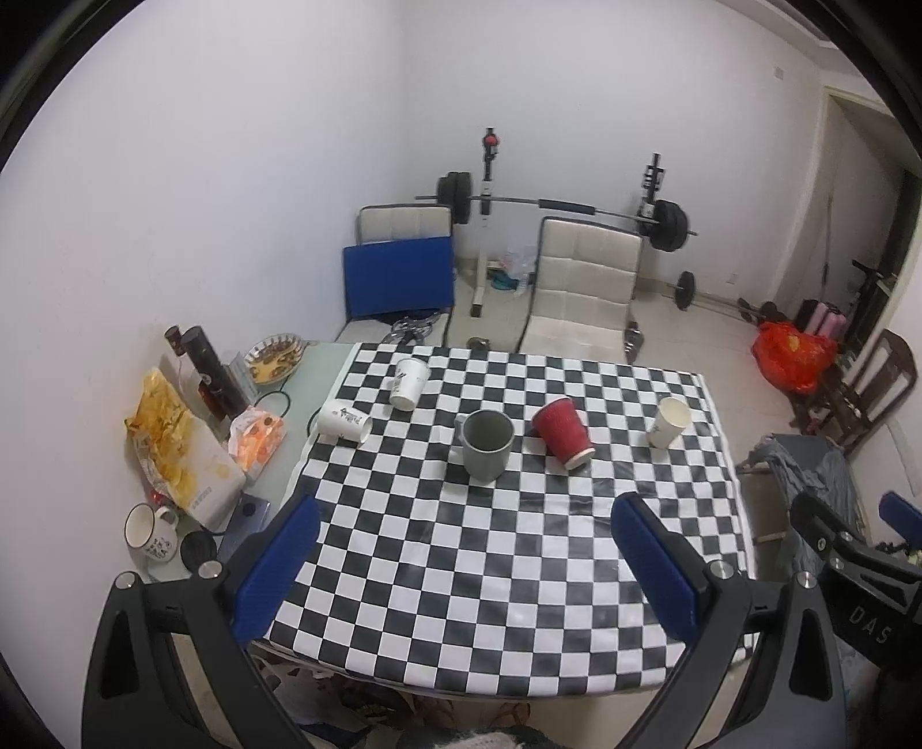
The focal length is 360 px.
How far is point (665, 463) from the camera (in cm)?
60.8
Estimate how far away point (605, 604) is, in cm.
44.1
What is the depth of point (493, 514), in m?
0.56
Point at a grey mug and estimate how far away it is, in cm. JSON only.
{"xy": [484, 435], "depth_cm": 59.4}
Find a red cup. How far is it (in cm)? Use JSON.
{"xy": [558, 425], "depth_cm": 59.3}
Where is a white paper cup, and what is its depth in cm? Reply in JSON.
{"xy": [673, 417], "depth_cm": 58.0}
